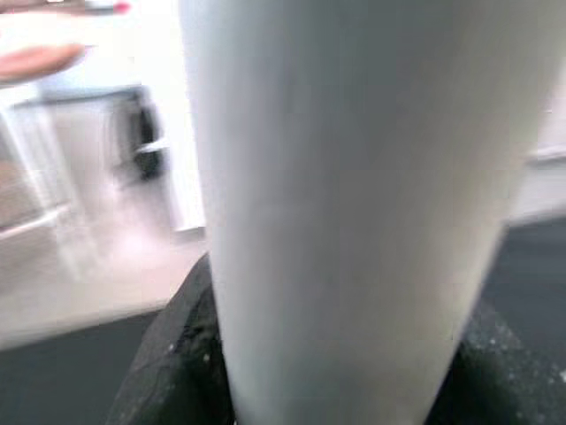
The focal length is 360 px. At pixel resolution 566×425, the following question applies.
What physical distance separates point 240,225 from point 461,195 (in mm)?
31

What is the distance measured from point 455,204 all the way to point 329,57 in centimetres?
2.5

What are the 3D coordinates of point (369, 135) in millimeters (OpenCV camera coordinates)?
(10, -9, 42)

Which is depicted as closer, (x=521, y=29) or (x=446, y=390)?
(x=521, y=29)

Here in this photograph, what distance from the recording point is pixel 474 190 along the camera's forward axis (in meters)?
0.047

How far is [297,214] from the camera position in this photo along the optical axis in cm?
4.8

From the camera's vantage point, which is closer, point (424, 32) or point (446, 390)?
point (424, 32)

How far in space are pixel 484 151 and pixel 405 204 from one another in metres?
0.012

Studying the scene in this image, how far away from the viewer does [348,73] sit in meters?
0.040

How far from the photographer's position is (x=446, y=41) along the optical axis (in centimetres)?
3.8

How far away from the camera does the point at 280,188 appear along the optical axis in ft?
0.156

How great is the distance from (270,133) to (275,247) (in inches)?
0.66

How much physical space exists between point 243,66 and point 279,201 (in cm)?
1.8

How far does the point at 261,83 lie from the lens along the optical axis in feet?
0.140

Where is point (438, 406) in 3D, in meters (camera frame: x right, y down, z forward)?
(0.027, 0.035, 0.062)

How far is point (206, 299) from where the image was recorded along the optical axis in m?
0.066

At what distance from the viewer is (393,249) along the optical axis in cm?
4.8

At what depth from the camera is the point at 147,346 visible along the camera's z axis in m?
0.060

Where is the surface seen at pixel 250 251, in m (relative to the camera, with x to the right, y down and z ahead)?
(-0.005, 0.006, 0.055)
